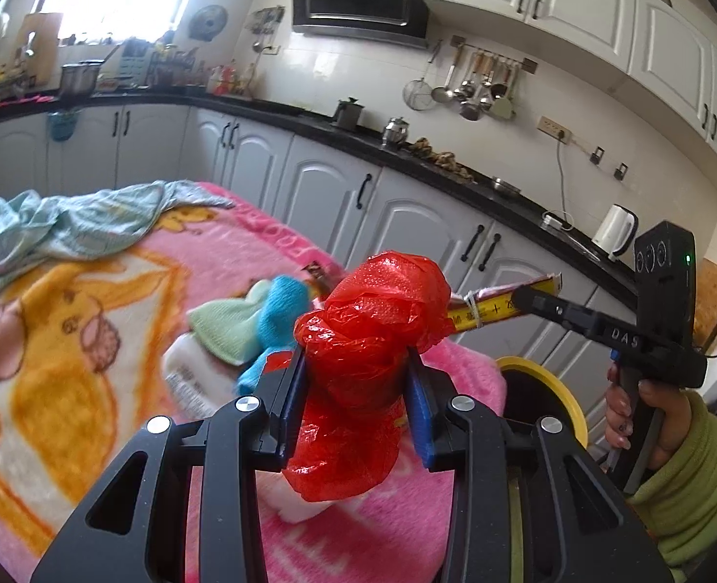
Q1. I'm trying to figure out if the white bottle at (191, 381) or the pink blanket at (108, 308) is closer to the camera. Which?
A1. white bottle

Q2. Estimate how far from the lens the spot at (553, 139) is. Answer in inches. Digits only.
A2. 40.2

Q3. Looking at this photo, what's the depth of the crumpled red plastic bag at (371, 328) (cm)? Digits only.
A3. 10.5

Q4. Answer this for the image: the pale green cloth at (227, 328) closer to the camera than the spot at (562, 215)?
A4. Yes.

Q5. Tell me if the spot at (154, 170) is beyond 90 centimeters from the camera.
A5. Yes.

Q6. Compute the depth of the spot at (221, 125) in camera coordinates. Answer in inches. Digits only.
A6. 47.0

